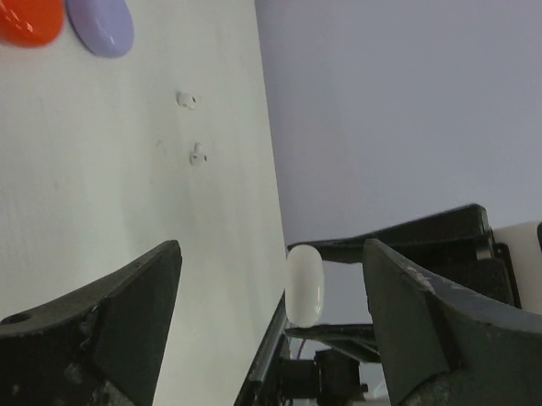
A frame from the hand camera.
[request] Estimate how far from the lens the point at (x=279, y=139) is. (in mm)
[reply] I'd say 849 millimeters.
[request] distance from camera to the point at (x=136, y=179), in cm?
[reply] Estimated at 27.3 centimeters.
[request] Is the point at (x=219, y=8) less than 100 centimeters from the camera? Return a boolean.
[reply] true
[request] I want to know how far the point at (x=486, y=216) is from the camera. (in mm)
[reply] Roughly 217 millimeters.
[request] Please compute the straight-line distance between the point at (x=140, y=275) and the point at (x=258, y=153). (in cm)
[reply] roughly 56.5 centimeters
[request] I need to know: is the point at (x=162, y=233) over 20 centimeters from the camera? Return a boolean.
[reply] true
